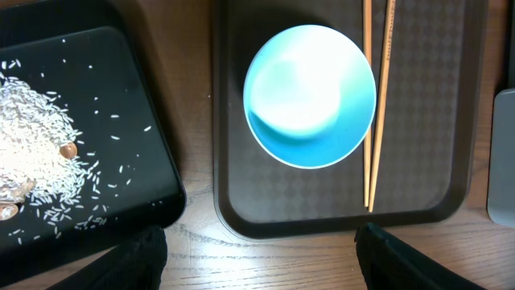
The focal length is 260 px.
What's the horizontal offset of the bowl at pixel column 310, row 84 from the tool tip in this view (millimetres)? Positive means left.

-52

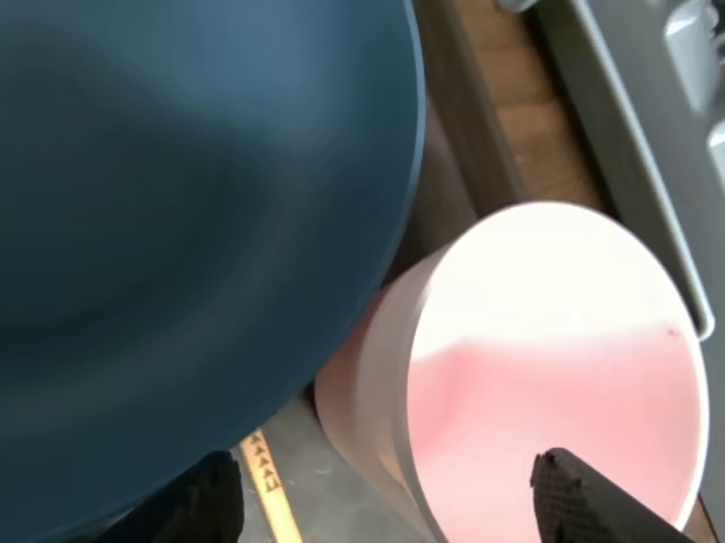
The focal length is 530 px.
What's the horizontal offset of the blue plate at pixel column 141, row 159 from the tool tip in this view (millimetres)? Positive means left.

70

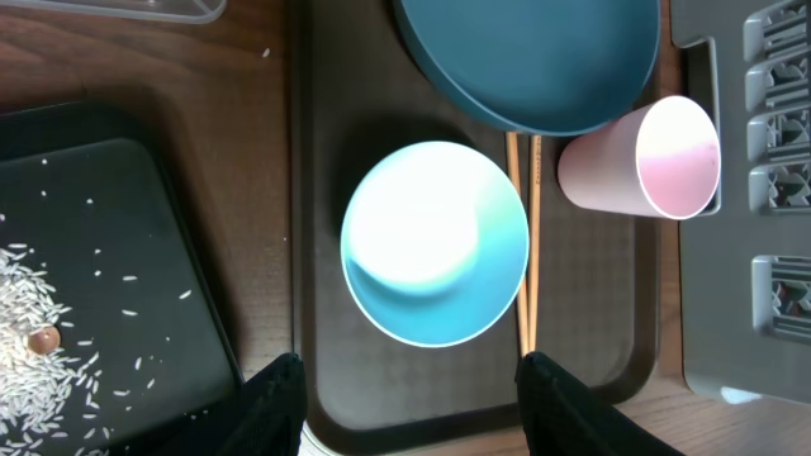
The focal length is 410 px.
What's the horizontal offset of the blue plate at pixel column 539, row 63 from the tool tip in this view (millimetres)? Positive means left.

-99

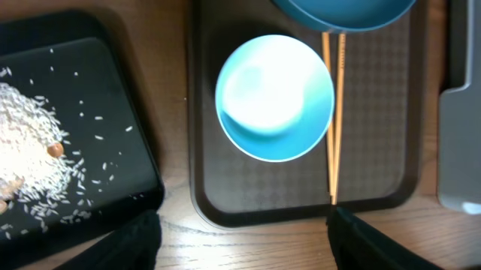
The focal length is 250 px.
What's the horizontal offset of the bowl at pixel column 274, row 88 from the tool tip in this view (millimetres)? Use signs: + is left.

-37

